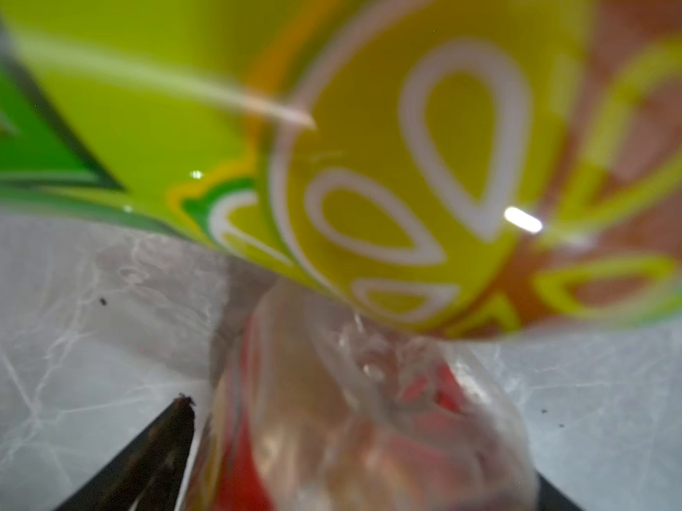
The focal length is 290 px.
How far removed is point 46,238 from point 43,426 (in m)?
0.079

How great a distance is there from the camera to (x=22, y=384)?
106 millimetres

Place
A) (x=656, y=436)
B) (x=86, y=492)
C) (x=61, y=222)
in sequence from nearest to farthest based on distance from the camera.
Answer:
(x=86, y=492)
(x=61, y=222)
(x=656, y=436)

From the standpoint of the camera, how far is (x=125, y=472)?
61mm

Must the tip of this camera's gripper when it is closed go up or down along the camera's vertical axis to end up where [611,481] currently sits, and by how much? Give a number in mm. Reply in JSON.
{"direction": "down", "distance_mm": 29}

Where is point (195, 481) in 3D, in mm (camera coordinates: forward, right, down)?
(69, -36, 53)

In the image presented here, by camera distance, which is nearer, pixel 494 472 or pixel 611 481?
pixel 494 472

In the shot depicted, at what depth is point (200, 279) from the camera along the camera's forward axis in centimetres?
9.5

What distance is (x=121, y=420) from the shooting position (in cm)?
11.0

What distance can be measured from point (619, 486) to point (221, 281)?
163 mm

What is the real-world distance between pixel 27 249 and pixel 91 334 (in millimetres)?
35

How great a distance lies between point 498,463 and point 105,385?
0.439 ft

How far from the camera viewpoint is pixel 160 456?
7.3 cm

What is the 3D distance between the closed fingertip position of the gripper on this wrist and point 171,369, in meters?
0.057

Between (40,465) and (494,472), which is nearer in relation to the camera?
(494,472)

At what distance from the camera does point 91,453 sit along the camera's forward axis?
114 mm

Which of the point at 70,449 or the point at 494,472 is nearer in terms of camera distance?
the point at 494,472

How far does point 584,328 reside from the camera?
0.329ft

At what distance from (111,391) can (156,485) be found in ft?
0.171

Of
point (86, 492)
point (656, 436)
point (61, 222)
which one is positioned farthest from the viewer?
point (656, 436)

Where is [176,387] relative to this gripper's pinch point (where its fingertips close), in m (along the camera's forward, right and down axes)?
(0.011, -0.055, -0.002)

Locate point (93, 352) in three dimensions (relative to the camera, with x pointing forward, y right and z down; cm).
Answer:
(10.2, -9.5, 3.5)

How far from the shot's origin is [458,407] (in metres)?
0.095

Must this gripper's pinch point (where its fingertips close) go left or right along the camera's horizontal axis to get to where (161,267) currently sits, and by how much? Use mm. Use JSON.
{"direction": "left", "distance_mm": 53}

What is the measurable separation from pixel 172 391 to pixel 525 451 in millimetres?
133

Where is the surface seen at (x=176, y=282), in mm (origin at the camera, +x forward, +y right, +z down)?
(95, -57, 9)

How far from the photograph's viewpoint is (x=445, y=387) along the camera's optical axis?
0.097m
